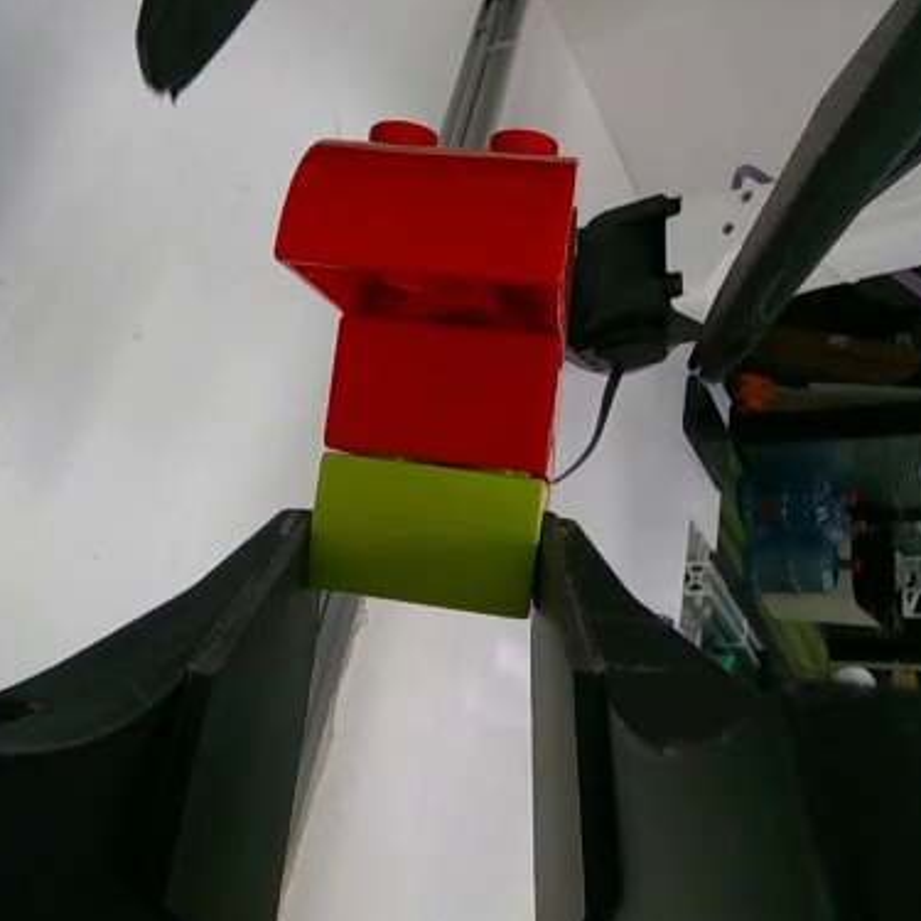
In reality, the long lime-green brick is 0.018 meters wide.
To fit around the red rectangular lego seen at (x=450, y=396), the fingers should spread 0.018 meters.
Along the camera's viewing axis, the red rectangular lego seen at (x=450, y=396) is 0.128 meters out.
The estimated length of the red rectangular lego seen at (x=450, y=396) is 0.030 meters.
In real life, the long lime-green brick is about 0.030 meters long.
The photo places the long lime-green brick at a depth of 0.129 meters.
